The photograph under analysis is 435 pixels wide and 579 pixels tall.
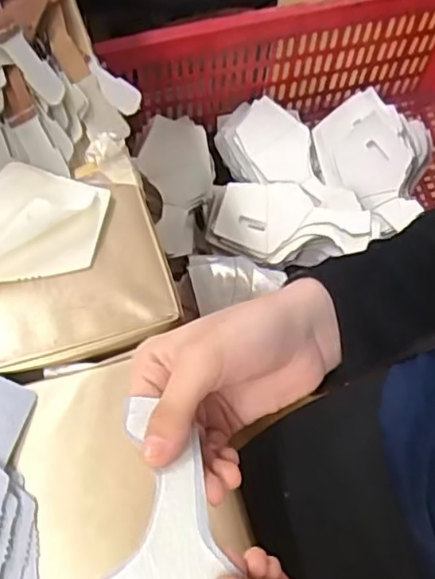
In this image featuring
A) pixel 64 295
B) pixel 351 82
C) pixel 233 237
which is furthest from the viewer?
pixel 351 82

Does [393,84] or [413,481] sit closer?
[413,481]

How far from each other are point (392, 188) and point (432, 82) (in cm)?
21.9

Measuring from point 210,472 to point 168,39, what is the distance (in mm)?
631

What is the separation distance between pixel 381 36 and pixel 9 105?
22.81 inches

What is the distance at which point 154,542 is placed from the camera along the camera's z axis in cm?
25.5

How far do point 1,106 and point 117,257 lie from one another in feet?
0.436

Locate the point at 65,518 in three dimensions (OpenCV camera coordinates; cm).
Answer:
(-9.2, 14.0, 36.4)

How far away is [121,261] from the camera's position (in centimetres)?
44.4

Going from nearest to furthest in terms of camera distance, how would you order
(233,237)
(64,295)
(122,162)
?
1. (64,295)
2. (122,162)
3. (233,237)

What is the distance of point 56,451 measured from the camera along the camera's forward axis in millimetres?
386

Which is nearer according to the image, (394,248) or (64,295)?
(394,248)

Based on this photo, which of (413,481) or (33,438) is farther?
(413,481)

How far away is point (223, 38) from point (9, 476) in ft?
2.034

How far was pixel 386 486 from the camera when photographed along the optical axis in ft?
1.566

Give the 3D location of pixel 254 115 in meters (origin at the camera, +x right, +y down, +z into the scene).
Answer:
(0.045, -0.224, 0.878)

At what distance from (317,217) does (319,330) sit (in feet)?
1.608

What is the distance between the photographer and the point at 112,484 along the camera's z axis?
0.378 metres

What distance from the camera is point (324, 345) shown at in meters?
0.334

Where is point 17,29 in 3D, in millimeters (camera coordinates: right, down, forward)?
(-144, -183, 462)

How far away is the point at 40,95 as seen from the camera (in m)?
0.464

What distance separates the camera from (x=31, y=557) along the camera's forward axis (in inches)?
13.81

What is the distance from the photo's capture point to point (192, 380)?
285 millimetres
